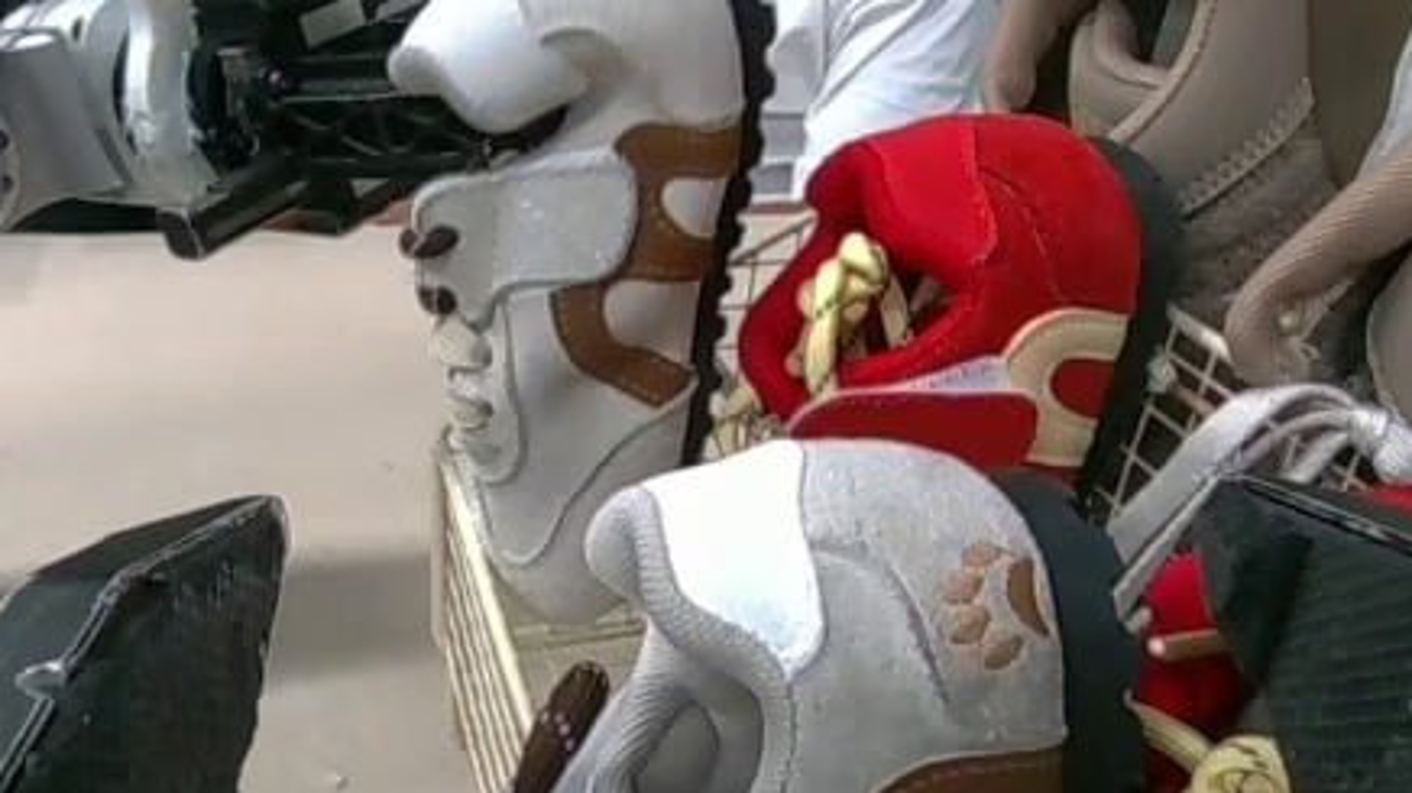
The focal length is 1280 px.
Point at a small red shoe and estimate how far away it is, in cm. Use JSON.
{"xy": [966, 309], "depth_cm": 23.0}
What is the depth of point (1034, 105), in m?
0.300
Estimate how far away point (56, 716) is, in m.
0.066
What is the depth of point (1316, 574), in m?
0.088
